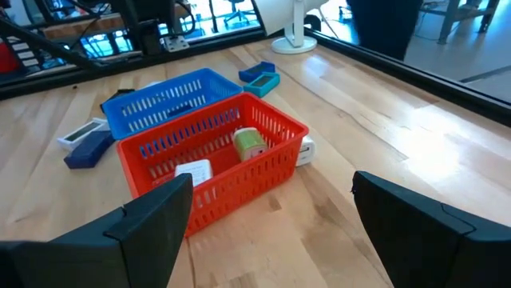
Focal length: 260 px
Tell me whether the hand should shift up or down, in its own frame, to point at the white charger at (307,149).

down

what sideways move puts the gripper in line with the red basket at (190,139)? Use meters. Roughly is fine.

0.08 m to the left

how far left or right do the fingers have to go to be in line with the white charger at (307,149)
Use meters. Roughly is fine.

0.04 m to the right

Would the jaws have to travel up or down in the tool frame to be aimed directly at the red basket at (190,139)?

down

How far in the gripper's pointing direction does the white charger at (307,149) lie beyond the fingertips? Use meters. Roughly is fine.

0.16 m

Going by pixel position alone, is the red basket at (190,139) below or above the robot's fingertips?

above

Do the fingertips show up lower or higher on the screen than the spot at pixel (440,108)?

lower

